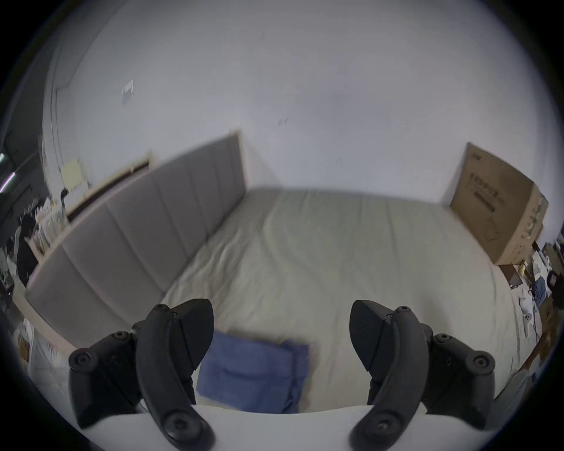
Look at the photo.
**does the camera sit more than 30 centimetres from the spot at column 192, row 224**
yes

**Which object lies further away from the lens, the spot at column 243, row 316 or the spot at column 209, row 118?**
The spot at column 209, row 118 is further.

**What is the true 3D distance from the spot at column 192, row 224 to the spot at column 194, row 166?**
About 22.4 centimetres.

